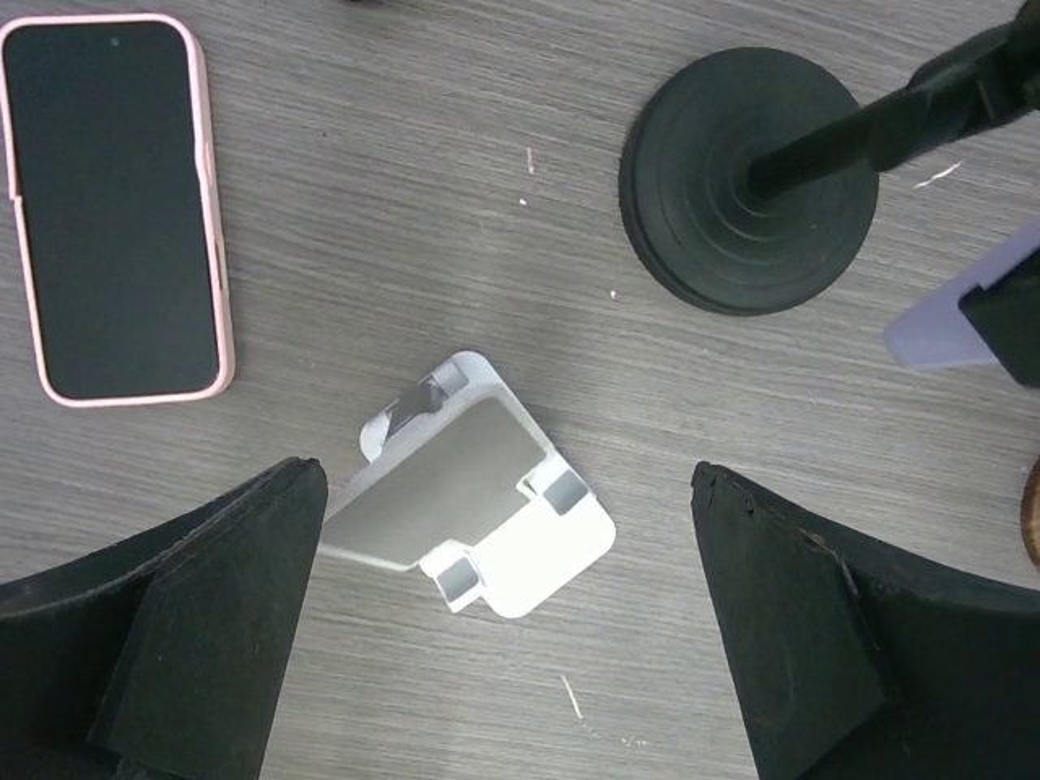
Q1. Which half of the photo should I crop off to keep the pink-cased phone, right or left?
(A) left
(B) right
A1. B

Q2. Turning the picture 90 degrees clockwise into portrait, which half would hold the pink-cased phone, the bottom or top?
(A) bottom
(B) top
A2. B

